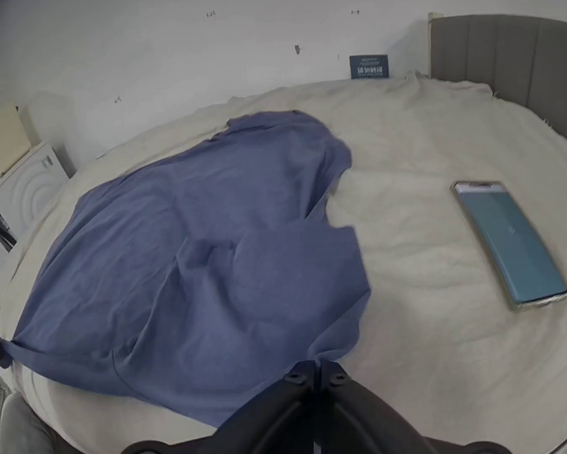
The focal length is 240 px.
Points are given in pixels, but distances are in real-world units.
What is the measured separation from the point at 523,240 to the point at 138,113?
152.7cm

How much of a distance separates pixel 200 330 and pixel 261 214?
0.432 feet

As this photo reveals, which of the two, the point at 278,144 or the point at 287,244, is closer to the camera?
the point at 287,244

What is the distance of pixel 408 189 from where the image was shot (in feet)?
0.800

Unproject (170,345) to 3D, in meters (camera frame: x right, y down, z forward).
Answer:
(-0.090, 0.087, 0.157)

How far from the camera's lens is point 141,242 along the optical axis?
289mm

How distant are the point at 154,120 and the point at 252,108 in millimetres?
773

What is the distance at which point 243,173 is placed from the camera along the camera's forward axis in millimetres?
326

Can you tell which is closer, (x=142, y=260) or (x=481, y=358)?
(x=481, y=358)

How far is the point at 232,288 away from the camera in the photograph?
0.574ft

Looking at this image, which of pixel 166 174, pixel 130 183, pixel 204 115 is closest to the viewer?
pixel 166 174

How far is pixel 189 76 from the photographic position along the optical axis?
38.33 inches

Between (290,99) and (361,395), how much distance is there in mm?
716

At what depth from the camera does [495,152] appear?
253mm

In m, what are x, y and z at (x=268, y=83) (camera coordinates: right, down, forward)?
(-0.086, -0.661, 0.994)

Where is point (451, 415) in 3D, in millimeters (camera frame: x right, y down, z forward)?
(98, 110, 86)

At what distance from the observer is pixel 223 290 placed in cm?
17.6

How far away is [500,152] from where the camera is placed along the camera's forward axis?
0.251 meters

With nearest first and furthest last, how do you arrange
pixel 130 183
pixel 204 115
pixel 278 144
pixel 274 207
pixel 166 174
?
pixel 274 207 → pixel 278 144 → pixel 166 174 → pixel 130 183 → pixel 204 115

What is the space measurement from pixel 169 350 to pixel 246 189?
0.200 meters

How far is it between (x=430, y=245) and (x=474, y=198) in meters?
0.093

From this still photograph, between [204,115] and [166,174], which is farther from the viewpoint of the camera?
[204,115]

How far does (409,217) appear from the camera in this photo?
0.702 feet
